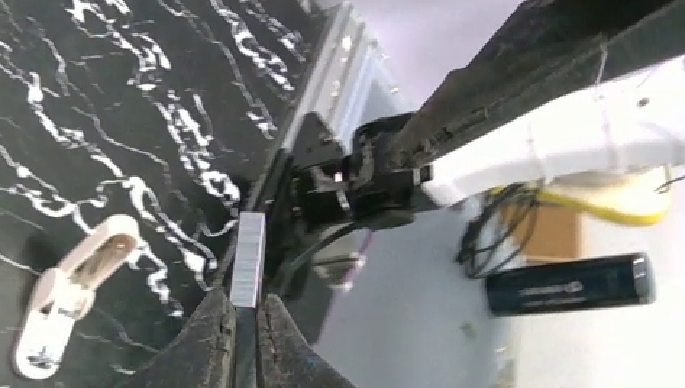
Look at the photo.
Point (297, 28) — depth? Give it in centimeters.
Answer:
I'd estimate 69.3 centimeters.
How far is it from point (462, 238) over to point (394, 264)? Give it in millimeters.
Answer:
Approximately 212 millimeters.
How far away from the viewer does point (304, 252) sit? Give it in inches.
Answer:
Maybe 22.8 inches.
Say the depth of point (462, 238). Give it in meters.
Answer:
0.937 meters or so.
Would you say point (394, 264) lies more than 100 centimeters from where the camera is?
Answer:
no
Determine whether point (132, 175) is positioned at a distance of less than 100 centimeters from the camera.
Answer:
yes
